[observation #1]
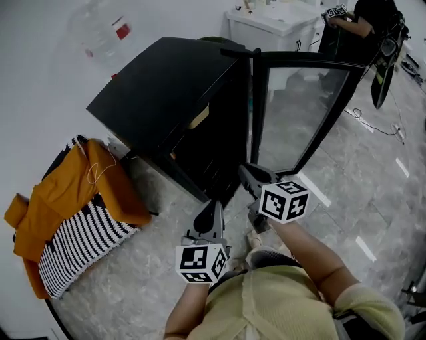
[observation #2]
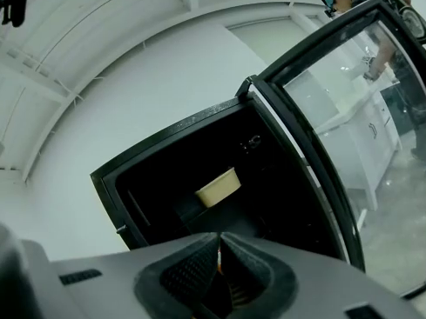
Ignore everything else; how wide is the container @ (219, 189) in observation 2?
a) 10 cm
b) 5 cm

b

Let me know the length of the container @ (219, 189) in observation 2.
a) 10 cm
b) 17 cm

a

